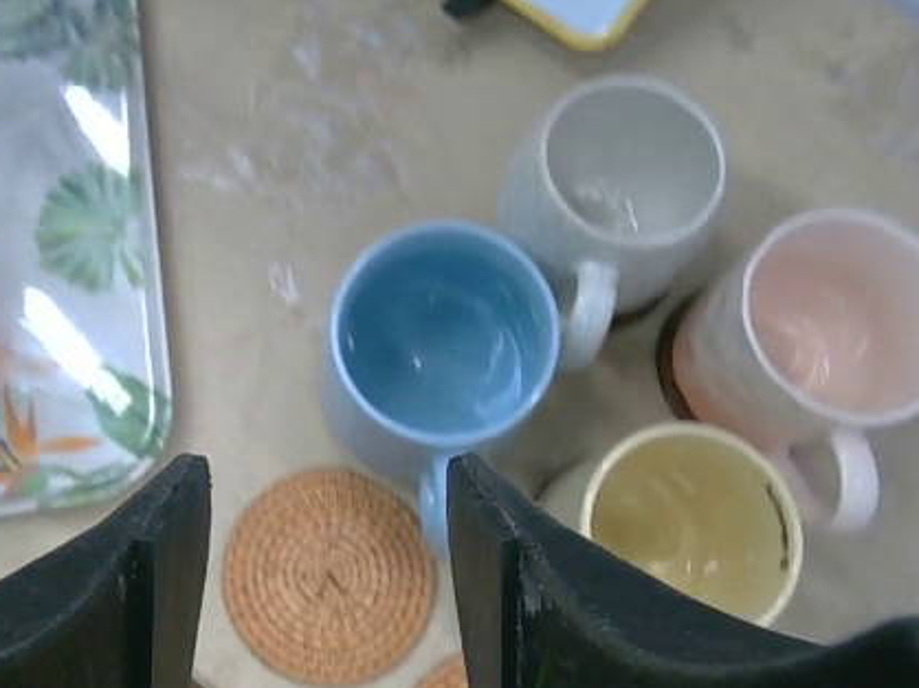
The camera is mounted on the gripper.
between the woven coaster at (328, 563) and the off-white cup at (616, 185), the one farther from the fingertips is the off-white cup.
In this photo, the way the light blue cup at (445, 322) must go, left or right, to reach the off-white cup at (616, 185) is right.
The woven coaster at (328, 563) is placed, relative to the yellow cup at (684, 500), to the left in this shot.
